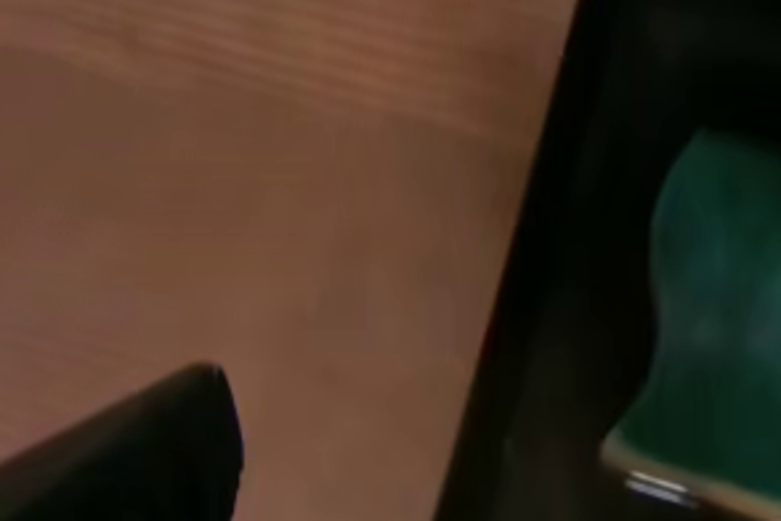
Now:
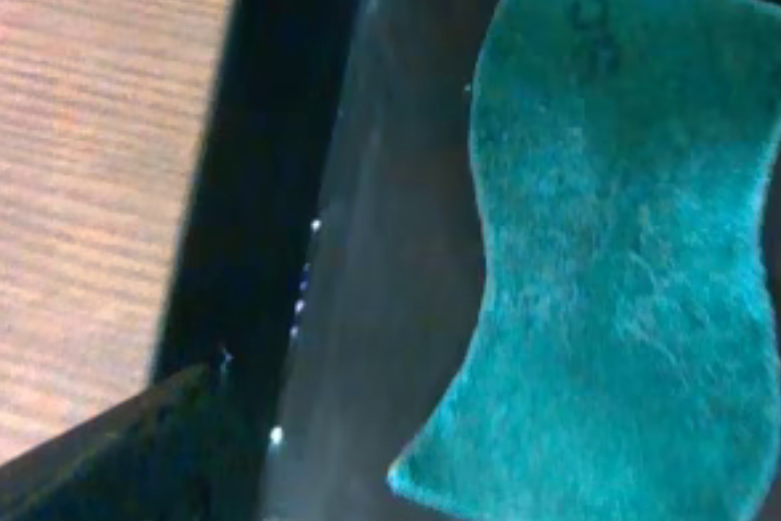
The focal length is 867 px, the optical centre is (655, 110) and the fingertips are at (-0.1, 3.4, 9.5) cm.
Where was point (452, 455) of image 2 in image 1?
[647, 426]
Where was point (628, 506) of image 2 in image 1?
[755, 453]
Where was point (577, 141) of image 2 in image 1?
[721, 245]
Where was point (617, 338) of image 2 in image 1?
[745, 355]
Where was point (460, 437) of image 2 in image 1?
[652, 415]
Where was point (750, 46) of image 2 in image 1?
out of view
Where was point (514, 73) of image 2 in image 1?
[683, 209]
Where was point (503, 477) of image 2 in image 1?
[677, 436]
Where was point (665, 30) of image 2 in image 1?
[768, 182]
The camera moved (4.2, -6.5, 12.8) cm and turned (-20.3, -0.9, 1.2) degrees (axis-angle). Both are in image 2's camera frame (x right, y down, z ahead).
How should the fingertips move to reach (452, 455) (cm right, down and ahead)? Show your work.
In image 1: (647, 426)
Lens distortion: small
Without the rotation = (647, 426) rotated by (20.3, 0.9, -1.2) degrees = (664, 106)
Disparity in y = 106 - 455 = -349 px
Pixels from centre = 106 - 110 = -4 px
Depth = (focal length * move down - pixels from centre * move ahead) / disparity = (867 * (-6.5) - (-4) * 12.8) / (-349) = (-5635.5 - (-51.2)) / (-349) = -5584.3 / (-349) = 16.0 cm
Right of the camera = (x - centre x) * depth / focal length = (452 - 655) * 16.0 / 867 = -3.7 cm
Down from the camera = (y - centre y) * depth / focal length = (455 - 110) * 16.0 / 867 = 6.4 cm
From the fingertips = (right, down, depth) - fingertips = (-3.7, 6.4, 16.0) - (-0.1, 3.4, 9.5) = (-3.6, 3.0, 6.5) cm
Between the fingers? no
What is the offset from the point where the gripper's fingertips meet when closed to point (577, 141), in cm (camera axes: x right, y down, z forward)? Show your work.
In image 1: (721, 245)
Lens distortion: small
Without the rotation = (721, 245) rotated by (20.3, 0.9, -1.2) degrees = (735, -67)
Disparity in y = -67 - 141 = -208 px
Pixels from centre = -67 - 110 = -177 px
Depth = (focal length * move down - pixels from centre * move ahead) / disparity = (867 * (-6.5) - (-177) * 12.8) / (-208) = (-5635.5 - (-2265.6)) / (-208) = -3369.9 / (-208) = 16.2 cm
Right of the camera = (x - centre x) * depth / focal length = (577 - 655) * 16.2 / 867 = -1.5 cm
Down from the camera = (y - centre y) * depth / focal length = (141 - 110) * 16.2 / 867 = 0.6 cm
From the fingertips = (right, down, depth) - fingertips = (-1.5, 0.6, 16.2) - (-0.1, 3.4, 9.5) = (-1.4, -2.8, 6.7) cm
Between the fingers? no
